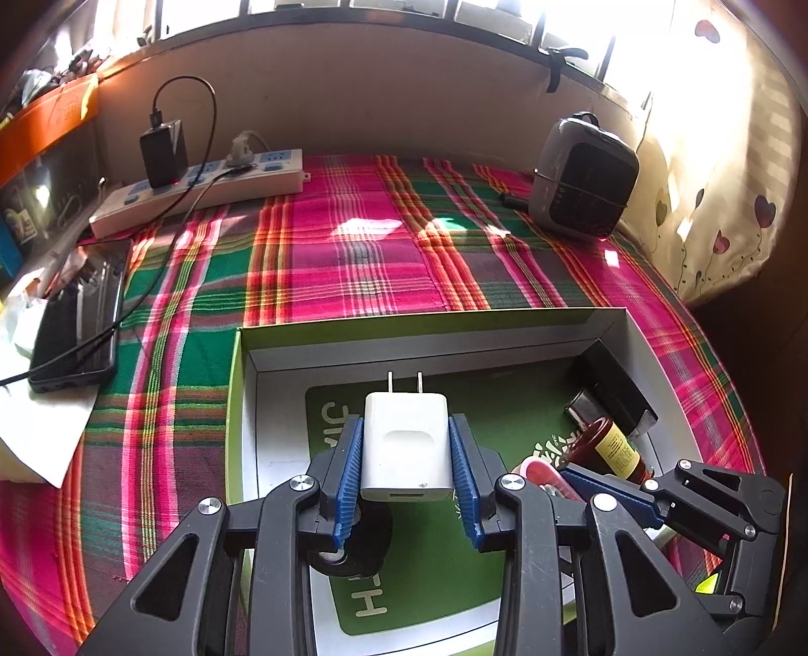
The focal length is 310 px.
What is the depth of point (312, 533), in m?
0.06
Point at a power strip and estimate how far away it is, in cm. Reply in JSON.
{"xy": [244, 186], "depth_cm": 24.1}
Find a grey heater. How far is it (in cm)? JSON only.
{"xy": [586, 177], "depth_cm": 24.0}
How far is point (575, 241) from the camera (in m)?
0.30
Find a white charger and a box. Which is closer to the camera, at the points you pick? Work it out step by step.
White charger: pixel (405, 443), depth ≈ 10.4 cm
Box: pixel (419, 324), depth ≈ 14.6 cm
Depths: 10.4 < 14.6
Closer to the camera: white charger
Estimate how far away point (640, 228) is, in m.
0.44
